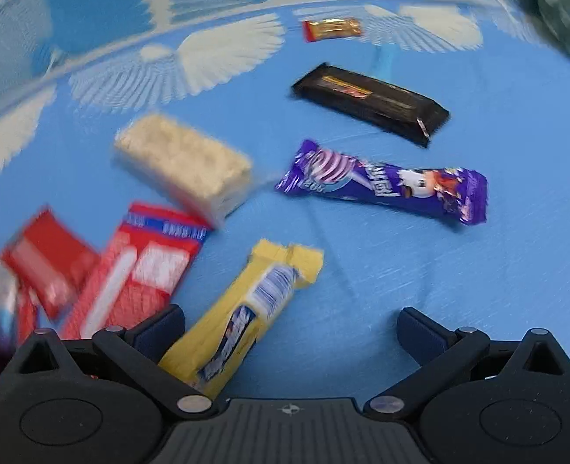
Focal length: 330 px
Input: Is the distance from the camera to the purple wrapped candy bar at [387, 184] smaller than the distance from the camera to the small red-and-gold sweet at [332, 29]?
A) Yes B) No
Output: A
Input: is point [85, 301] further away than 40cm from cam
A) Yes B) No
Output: B
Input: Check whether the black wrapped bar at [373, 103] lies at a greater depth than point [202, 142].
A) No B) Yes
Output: B
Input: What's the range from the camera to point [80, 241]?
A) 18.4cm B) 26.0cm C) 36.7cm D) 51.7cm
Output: A
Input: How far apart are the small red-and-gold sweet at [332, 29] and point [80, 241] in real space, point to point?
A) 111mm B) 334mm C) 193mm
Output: B
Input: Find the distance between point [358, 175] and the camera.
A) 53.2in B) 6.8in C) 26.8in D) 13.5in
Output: B
